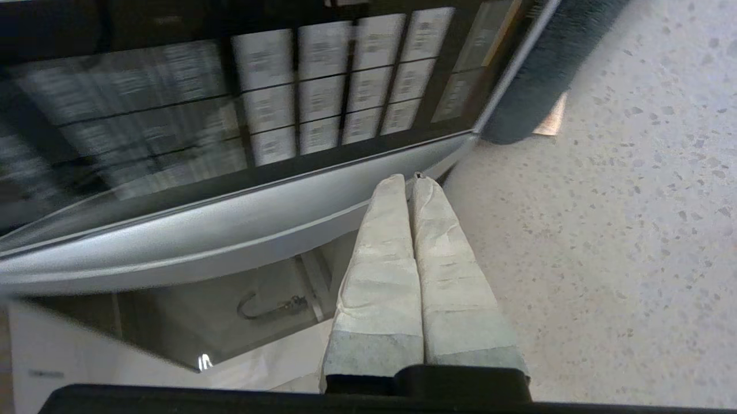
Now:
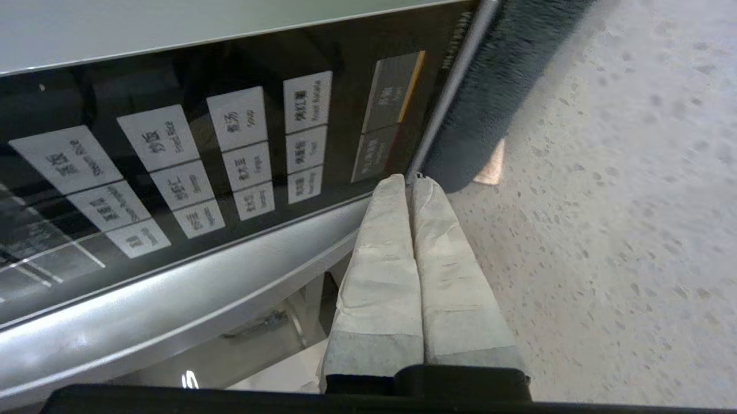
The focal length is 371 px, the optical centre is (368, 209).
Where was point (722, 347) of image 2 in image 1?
out of view
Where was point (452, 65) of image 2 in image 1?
[536, 15]
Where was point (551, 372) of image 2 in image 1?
[594, 308]
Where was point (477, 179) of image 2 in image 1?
[536, 131]
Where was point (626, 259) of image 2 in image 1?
[675, 188]
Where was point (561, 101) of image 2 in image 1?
[625, 52]
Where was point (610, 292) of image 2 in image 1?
[658, 222]
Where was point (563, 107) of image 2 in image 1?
[627, 58]
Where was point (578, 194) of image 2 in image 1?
[634, 135]
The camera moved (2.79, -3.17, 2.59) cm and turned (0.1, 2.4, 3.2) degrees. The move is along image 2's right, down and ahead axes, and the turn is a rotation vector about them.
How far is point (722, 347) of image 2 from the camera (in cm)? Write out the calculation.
In image 1: out of view, so can't triangulate
Depth by eye ~ 10.8 cm
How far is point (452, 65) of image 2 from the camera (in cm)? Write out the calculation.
In image 1: (536, 15)
Lens distortion: small
Without the rotation = (536, 15) rotated by (-0.1, -2.4, -3.2) degrees = (507, 11)
Parallax in x = 507 - 452 = 55 px
Pixels from centre = 507 - 368 = 139 px
Depth = (focal length * move right - pixels from centre * move ahead) / parallax = (371 * 2.79 - 139 * 2.59) / 55 = (1035.09 - 360.01) / 55 = 675.08 / 55 = 12.3 cm
